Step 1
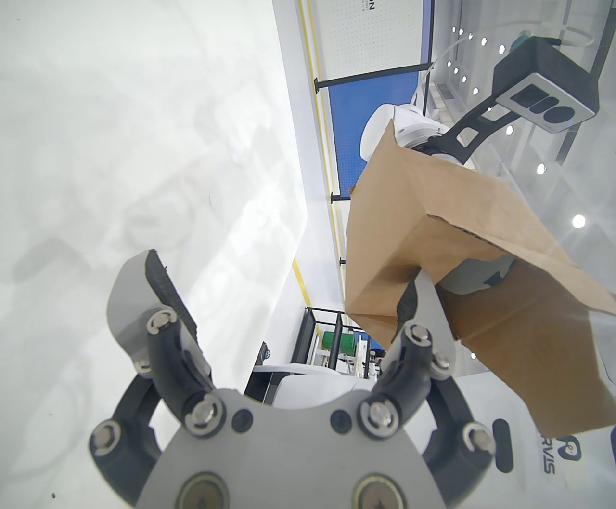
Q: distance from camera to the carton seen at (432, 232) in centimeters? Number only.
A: 10.0
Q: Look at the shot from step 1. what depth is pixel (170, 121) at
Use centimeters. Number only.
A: 21.7
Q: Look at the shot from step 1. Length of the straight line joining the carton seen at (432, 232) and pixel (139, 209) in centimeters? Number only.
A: 21.9
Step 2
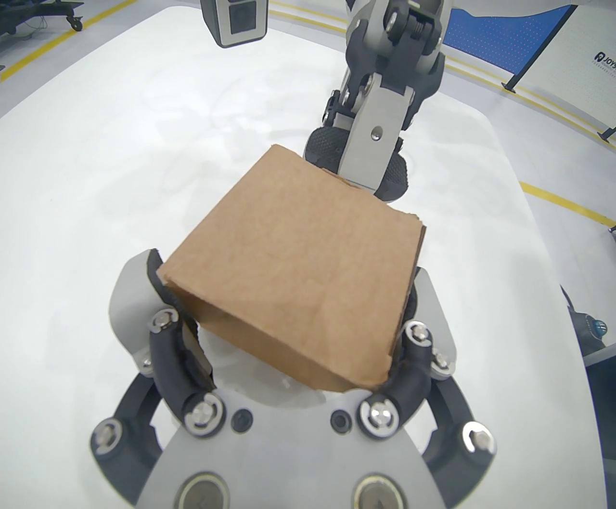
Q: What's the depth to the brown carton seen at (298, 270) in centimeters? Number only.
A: 8.2
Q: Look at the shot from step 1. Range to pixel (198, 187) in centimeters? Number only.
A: 26.1
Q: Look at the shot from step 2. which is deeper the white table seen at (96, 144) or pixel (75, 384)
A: white table seen at (96, 144)
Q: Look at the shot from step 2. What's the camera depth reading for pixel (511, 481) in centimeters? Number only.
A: 13.2
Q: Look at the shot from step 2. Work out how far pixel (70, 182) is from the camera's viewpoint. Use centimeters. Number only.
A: 16.6
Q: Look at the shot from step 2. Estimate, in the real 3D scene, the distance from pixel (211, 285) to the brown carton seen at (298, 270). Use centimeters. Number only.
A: 3.0
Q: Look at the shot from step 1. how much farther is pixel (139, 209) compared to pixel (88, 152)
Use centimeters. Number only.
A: 4.2
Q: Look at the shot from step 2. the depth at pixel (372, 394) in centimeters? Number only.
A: 6.2
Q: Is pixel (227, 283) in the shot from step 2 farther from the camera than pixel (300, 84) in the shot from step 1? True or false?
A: False.
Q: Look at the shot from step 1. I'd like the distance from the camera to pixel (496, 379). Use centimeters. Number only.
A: 36.2
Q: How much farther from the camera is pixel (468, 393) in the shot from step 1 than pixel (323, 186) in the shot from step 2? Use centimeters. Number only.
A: 26.8
